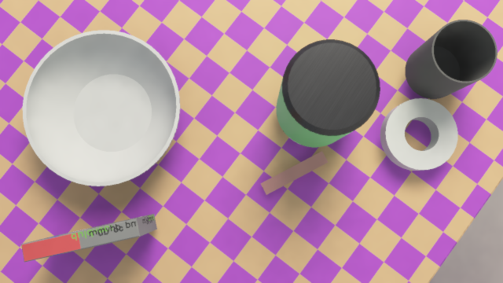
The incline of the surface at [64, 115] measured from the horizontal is 31 deg.
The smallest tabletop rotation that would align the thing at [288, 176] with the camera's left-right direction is 28 deg.
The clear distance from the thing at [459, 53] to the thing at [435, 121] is 0.6 cm.
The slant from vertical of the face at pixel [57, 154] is 40 deg.
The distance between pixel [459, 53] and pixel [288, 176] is 20.3 cm.
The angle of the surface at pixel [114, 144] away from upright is 90 deg.
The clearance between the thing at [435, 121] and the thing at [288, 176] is 5.6 cm.
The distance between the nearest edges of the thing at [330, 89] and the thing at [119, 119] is 8.8 cm.
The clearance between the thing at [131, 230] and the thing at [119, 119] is 3.3 cm.
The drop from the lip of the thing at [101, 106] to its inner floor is 3.3 cm.
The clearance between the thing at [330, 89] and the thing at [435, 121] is 3.1 cm.
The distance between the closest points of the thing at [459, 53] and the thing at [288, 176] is 10.9 cm.
